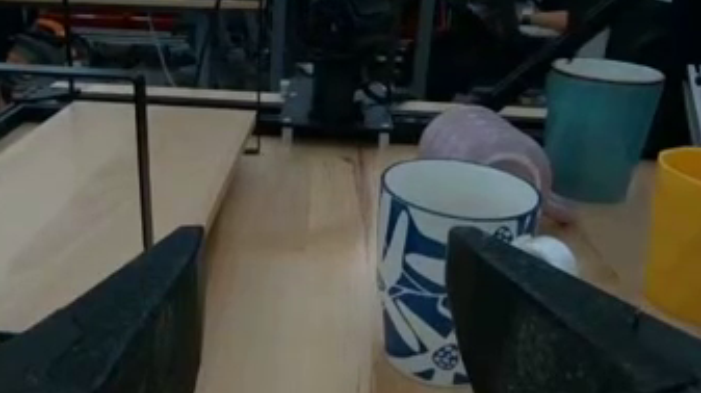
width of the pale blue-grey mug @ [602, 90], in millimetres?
84 mm

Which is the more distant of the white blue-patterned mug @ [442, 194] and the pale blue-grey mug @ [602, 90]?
The pale blue-grey mug

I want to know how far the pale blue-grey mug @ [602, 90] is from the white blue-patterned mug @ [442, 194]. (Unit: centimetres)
31 cm

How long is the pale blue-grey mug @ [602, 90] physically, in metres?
0.14 m

